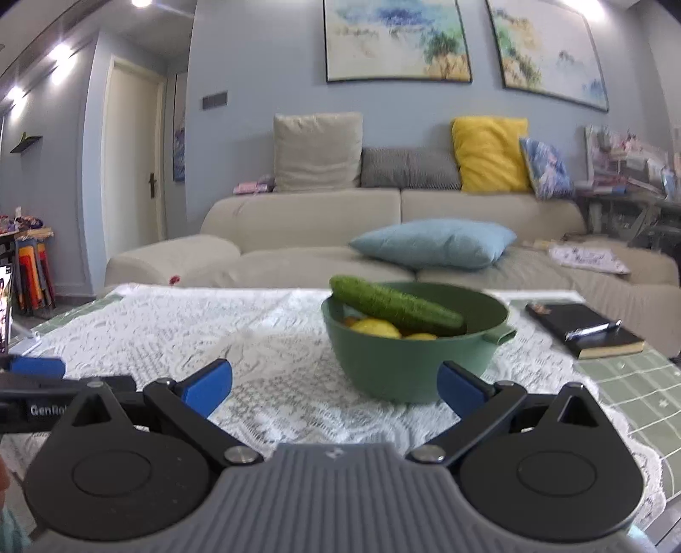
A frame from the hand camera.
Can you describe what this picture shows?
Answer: A gripper faces a table with a lace cloth, where a green bowl holds a cucumber and yellow fruit beside a dark notebook with a pen, and a beige sofa with cushions stands behind.
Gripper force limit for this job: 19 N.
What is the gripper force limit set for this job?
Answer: 19 N
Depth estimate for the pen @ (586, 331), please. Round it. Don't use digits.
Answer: one foot
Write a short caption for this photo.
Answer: A green bowl of produce on a lace-covered living room table.
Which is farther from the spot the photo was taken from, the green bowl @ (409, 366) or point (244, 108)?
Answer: point (244, 108)
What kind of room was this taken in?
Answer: It looks like a living room with a sofa and paintings on the wall.
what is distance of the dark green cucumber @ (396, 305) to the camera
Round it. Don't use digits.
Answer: one foot
